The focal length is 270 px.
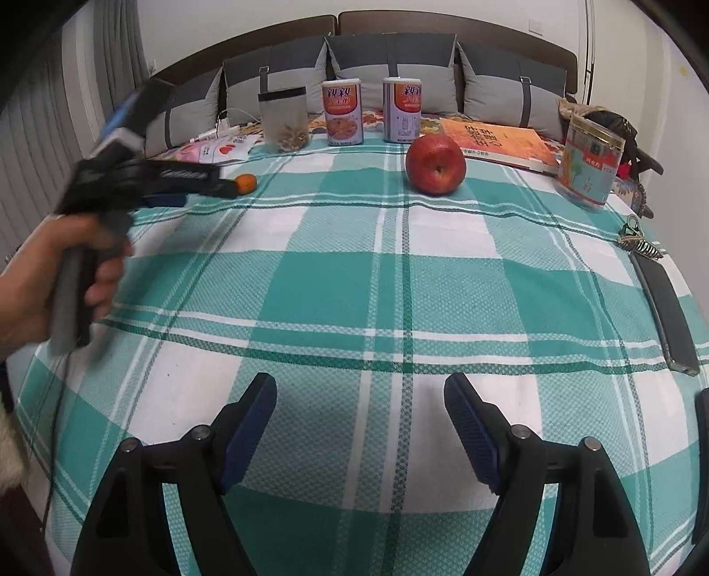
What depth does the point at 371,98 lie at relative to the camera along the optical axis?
93.8 cm

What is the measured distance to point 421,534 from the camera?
3.53 inches

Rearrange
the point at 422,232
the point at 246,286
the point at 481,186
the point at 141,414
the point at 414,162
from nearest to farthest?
the point at 141,414
the point at 246,286
the point at 422,232
the point at 414,162
the point at 481,186

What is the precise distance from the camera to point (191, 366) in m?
0.154

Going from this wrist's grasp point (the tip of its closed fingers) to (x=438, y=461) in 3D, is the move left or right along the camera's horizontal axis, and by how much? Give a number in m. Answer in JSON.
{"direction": "right", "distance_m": 0.038}

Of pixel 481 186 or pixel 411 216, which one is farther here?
pixel 481 186

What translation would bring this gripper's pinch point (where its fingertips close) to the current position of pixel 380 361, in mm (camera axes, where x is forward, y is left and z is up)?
(23, -12, 5)

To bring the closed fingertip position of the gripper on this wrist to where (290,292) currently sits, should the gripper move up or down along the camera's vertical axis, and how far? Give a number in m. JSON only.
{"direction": "up", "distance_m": 0.046}

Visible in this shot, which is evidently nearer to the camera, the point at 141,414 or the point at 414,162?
the point at 141,414

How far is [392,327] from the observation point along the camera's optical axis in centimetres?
16.7

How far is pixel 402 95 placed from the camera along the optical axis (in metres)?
0.334

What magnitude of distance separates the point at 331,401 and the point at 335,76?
1.363 meters

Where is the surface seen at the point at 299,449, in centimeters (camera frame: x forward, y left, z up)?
(12.1, 2.9, -7.3)

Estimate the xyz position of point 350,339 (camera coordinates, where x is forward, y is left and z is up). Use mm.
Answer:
(163, 5, -21)

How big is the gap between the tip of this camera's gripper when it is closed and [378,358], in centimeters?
2.7

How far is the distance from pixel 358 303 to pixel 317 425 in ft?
0.275

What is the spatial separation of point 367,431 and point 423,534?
6.2 cm

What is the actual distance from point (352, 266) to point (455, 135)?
0.343 metres

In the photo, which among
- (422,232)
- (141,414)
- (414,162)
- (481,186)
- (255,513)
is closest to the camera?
(255,513)

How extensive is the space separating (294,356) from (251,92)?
1373 mm

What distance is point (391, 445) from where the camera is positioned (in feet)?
0.397

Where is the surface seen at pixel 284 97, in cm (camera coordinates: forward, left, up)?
(34.1, 12.1, 34.1)

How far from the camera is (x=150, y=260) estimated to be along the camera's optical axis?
239 mm

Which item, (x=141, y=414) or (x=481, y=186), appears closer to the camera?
(x=141, y=414)

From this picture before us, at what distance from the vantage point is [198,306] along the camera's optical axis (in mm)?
188

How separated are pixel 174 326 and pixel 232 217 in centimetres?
15.0

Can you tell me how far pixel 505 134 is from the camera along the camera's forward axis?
1.243 feet
